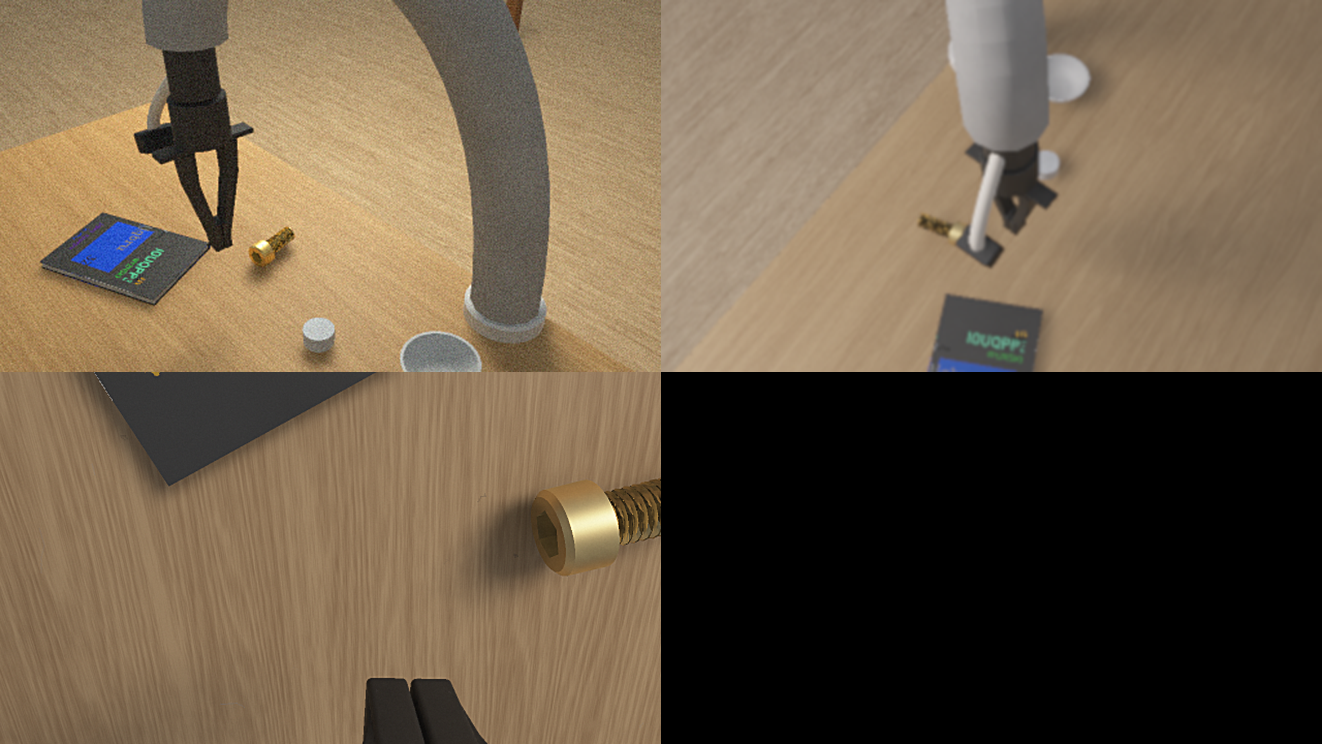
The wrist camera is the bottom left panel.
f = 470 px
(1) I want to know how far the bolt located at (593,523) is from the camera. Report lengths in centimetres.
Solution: 14.9 cm.
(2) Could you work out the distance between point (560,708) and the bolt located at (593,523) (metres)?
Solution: 0.102 m.
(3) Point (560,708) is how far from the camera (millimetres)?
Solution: 212 mm.
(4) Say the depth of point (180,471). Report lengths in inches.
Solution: 6.3 in.
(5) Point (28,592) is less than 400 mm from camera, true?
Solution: Yes.
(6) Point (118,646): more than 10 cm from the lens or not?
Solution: Yes.
